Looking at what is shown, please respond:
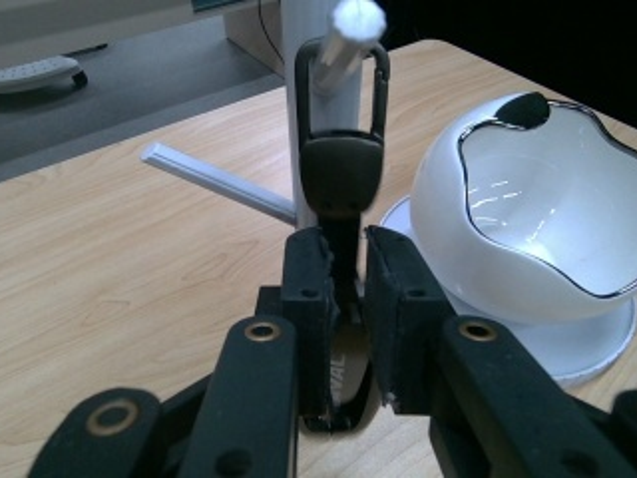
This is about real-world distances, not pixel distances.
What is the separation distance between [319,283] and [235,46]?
2.02m

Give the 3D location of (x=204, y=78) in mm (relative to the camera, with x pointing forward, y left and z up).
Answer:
(1683, 452, 632)

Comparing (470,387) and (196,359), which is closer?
(470,387)

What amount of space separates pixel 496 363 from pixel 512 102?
0.683 feet

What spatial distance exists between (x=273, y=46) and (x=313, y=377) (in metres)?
1.78

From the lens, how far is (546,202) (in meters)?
0.30

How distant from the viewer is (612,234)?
26.1 cm

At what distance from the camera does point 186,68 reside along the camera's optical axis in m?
1.74

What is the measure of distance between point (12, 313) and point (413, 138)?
356mm

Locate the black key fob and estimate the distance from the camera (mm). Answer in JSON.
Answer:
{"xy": [337, 180], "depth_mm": 88}

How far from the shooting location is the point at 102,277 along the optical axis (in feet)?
0.97

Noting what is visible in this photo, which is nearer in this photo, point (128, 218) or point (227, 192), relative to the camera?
point (227, 192)

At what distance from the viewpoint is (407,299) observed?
0.08 meters

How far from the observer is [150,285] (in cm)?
29.1

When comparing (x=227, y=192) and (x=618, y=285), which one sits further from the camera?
(x=618, y=285)

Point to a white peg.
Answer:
[349, 36]

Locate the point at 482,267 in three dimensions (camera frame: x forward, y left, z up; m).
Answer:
(0.215, -0.080, -0.014)

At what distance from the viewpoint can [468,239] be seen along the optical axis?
212 mm

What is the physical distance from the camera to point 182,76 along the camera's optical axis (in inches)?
66.46
